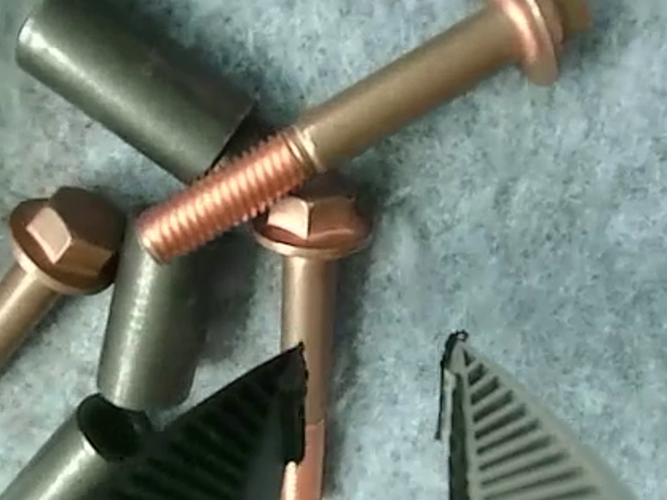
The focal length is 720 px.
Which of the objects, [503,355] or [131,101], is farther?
[503,355]

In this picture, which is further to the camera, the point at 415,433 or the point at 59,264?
the point at 415,433

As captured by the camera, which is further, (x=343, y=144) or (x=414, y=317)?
(x=414, y=317)

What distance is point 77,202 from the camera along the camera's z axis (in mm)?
126

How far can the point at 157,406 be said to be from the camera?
0.436 ft

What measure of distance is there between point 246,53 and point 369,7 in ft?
0.073

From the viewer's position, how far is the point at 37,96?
0.425ft

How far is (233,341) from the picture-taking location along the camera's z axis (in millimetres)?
144

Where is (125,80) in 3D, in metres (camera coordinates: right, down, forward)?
(-0.032, -0.026, 0.113)

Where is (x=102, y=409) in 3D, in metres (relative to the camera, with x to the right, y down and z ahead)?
(-0.046, 0.032, 0.146)

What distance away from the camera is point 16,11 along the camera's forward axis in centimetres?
12.5

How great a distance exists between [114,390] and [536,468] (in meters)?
0.077

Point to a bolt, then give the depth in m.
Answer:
(300, 333), 0.132 m

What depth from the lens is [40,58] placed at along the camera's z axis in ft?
0.372

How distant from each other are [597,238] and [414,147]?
0.038m

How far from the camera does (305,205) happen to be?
0.117 metres

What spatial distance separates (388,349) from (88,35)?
78mm

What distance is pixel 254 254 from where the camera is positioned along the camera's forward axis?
137mm
